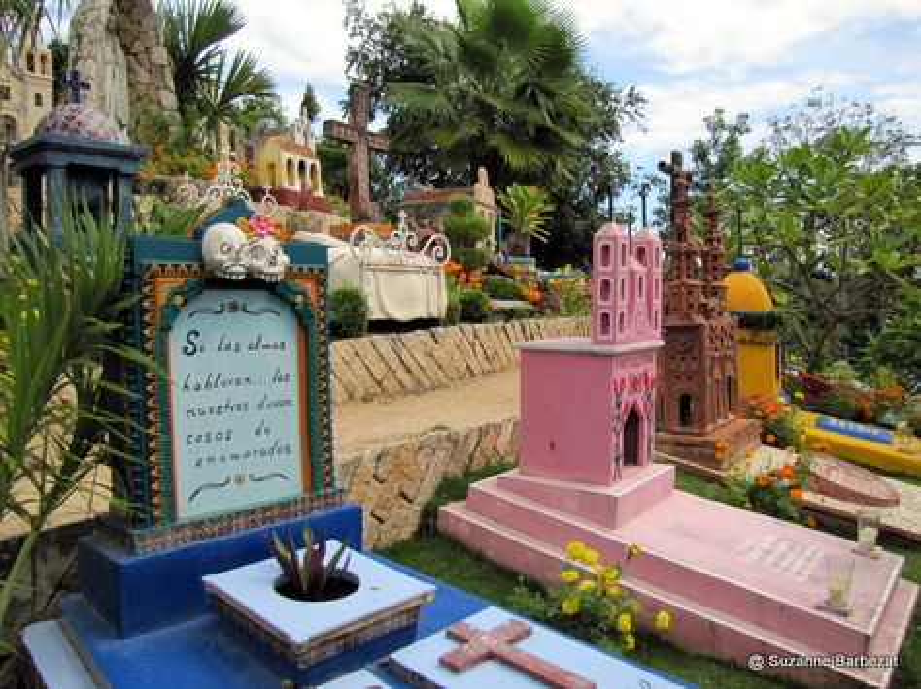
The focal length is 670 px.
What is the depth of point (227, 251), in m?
2.71
